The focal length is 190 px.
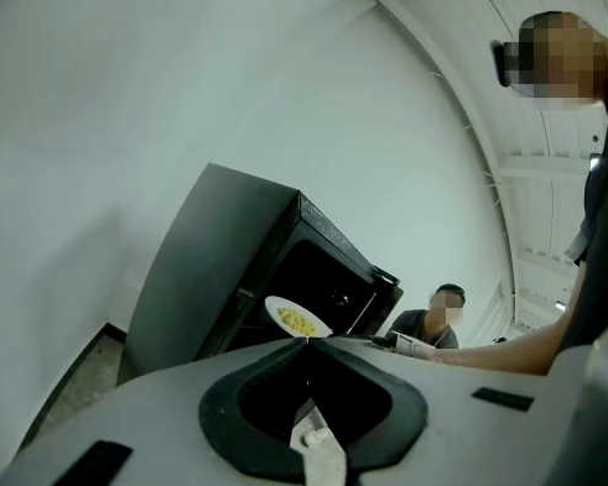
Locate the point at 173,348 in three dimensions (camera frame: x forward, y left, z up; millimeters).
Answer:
(224, 195, -156)

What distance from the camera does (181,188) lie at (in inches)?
28.42

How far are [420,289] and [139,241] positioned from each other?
6.456 feet

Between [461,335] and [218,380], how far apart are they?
3310 millimetres

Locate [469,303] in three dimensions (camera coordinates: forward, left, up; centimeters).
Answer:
(194.6, -222.9, -80.8)

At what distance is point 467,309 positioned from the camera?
1.95 metres

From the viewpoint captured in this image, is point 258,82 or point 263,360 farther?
point 258,82

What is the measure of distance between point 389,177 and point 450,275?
1.29 meters

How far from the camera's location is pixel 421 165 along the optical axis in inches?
47.14

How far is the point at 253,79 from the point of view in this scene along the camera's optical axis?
721mm

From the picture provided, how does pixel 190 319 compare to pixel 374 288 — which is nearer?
pixel 190 319

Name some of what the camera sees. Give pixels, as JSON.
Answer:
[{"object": "plate", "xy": [297, 319]}]

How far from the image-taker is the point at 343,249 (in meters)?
0.28

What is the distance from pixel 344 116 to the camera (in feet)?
3.06

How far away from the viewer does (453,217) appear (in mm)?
1443

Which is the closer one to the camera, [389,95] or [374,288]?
[374,288]

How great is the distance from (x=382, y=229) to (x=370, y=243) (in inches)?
4.83

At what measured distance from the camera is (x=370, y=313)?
43.1 cm
